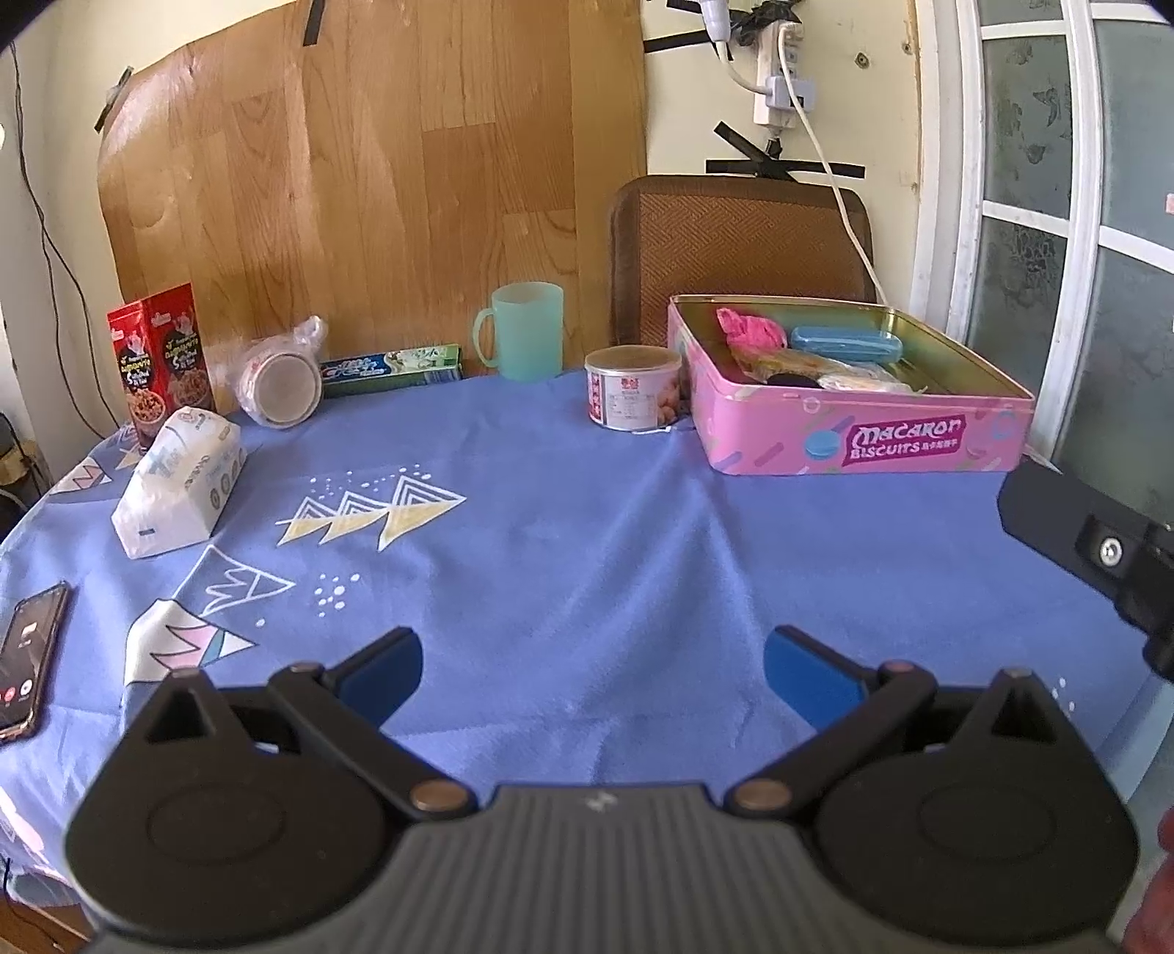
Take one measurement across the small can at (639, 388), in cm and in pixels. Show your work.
True size ≈ 7.7 cm
Edges: (587, 388), (679, 388)
Size in the image = 679 − 587 = 92 px
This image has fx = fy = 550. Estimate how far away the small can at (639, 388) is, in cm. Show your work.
Distance from the camera = focal length × true size / size in the image = 550 × 7.7 / 92 = 46.0 cm
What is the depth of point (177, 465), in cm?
31.8
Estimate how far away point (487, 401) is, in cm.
52.5
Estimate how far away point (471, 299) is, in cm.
62.0
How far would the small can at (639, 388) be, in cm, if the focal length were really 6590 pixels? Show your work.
Distance from the camera = focal length × true size / size in the image = 6590 × 7.7 / 92 = 551.6 cm
